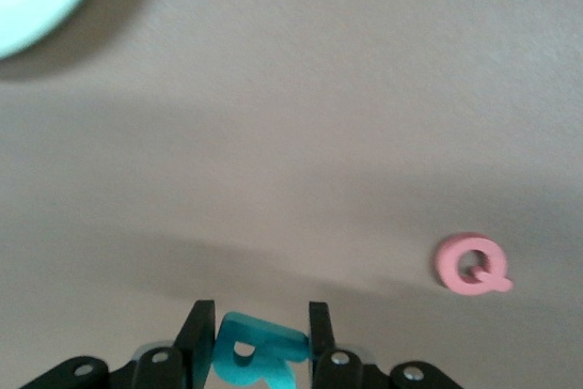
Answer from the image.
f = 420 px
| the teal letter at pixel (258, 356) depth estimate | 15 cm |
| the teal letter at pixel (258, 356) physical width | 3 cm |
